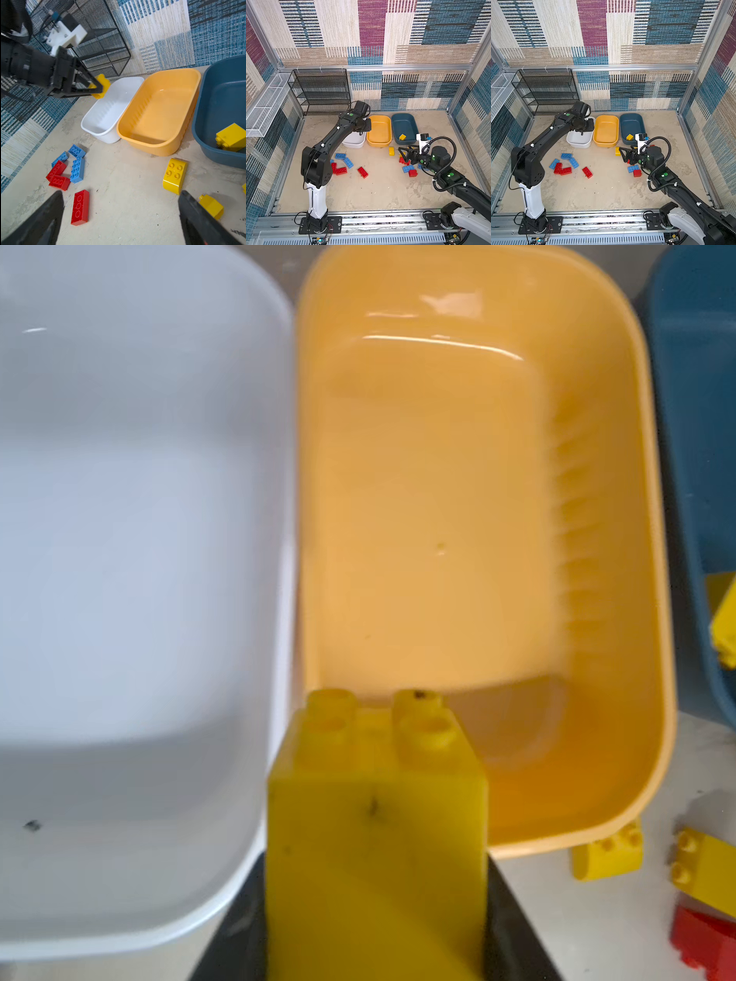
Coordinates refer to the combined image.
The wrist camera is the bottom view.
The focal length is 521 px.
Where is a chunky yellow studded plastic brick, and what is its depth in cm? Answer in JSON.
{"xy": [375, 851], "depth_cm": 7.4}
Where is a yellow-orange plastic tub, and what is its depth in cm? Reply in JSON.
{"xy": [650, 544], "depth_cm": 23.4}
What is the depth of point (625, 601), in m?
0.247
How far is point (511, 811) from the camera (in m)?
0.229
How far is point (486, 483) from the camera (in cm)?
28.6
